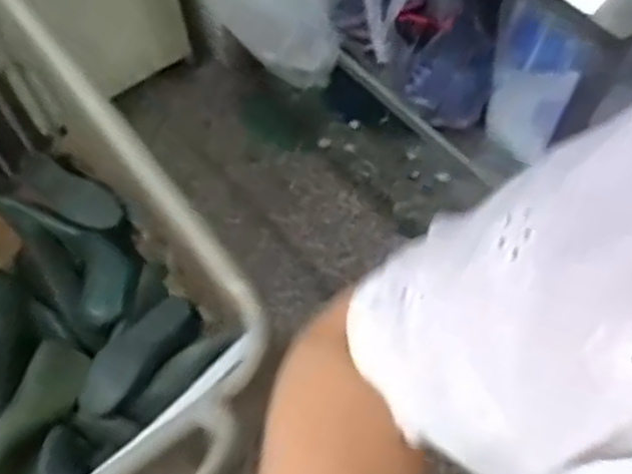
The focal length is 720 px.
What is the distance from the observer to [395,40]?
3.697 ft

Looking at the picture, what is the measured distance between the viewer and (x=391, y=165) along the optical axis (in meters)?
1.657

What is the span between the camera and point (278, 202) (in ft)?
5.219

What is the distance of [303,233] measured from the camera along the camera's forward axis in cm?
155.3

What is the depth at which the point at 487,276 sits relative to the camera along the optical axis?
0.234m

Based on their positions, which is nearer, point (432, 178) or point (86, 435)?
point (86, 435)

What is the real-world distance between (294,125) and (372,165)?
255 mm

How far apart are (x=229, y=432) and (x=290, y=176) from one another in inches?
43.12

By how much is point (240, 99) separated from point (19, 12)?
2.982ft

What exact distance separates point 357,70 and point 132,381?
2.131 ft

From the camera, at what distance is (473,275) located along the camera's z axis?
0.789 ft

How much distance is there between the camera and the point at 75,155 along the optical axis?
1.386 m

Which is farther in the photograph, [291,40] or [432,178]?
[432,178]

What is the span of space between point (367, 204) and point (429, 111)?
437 mm

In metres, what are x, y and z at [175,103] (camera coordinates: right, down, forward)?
(-0.334, -0.316, 1.713)

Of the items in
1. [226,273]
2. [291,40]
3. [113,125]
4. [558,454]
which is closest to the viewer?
[558,454]

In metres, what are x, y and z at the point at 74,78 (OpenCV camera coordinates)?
(-0.268, -0.176, 0.797)

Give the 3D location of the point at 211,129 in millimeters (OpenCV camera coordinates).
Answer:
(-254, -260, 1749)

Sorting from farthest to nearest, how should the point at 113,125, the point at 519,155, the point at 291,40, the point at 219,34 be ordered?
the point at 219,34 → the point at 291,40 → the point at 519,155 → the point at 113,125

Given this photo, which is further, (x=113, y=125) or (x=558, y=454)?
(x=113, y=125)

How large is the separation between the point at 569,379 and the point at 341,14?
1.044m

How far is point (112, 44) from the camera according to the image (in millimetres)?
1508

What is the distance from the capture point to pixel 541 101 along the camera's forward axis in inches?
43.82
